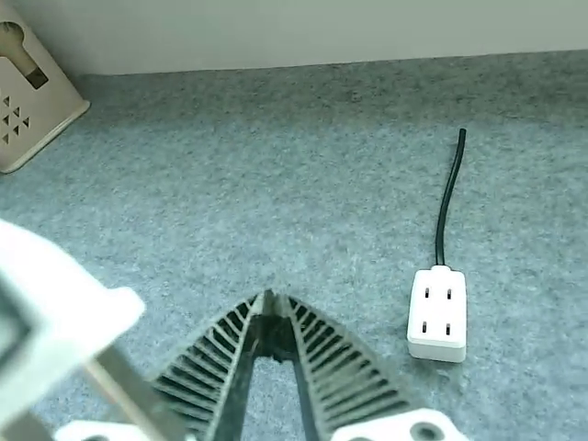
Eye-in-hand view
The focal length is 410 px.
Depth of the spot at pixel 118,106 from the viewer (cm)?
50.5 centimetres.

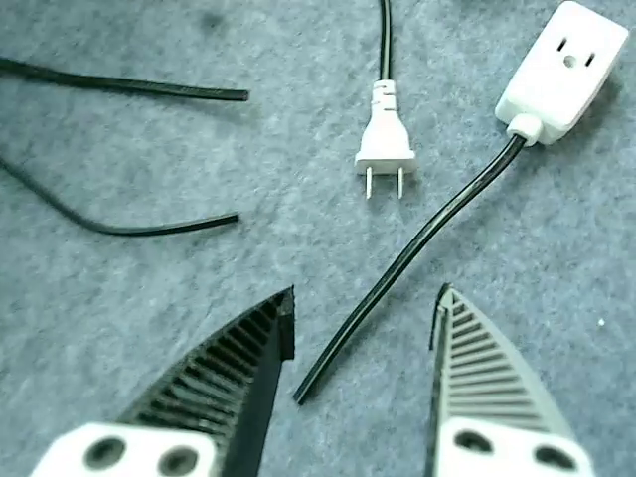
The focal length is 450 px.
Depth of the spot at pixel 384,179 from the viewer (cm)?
18.7 centimetres.

